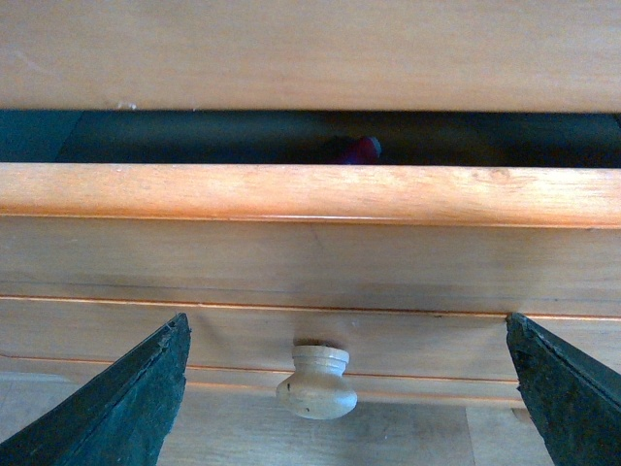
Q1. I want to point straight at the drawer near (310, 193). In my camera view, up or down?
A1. Up

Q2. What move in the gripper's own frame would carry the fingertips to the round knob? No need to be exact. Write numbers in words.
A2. Left: six millimetres, down: twenty-six millimetres, forward: two millimetres

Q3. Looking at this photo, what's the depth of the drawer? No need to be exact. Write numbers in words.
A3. Sixty-eight millimetres

